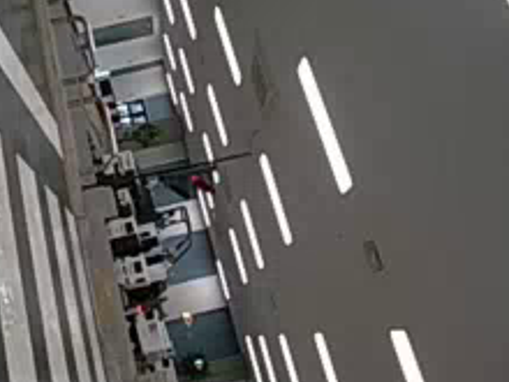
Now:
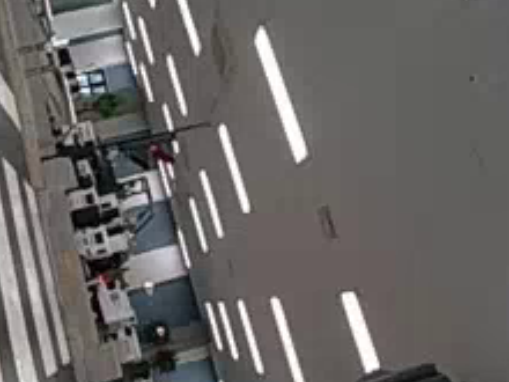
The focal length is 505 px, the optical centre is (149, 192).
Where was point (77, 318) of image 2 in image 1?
[115, 347]
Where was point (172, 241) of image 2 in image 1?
[211, 272]
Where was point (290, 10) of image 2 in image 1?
[333, 40]
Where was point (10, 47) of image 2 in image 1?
[54, 78]
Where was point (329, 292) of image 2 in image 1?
[378, 329]
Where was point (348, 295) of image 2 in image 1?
[398, 332]
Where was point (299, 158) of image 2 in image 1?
[344, 188]
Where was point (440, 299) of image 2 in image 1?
[501, 340]
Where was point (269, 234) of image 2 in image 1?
[312, 267]
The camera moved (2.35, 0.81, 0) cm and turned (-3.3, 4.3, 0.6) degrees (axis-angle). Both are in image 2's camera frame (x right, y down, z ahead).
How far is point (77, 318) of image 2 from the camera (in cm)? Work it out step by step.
Same point in image 1: (115, 347)
Lens distortion: small
Without the rotation = (115, 347) rotated by (3.3, -4.3, -0.6) degrees = (79, 317)
Disparity in x = 79 − 77 = 2 px, too small to triangulate
Depth ≈ 674.1 cm
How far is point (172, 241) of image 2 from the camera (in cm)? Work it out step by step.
Same point in image 1: (211, 272)
Lens distortion: small
Without the rotation = (211, 272) rotated by (3.3, -4.3, -0.6) degrees = (173, 242)
Disparity in x = 173 − 172 = 1 px, too small to triangulate
Depth ≈ 1225.6 cm
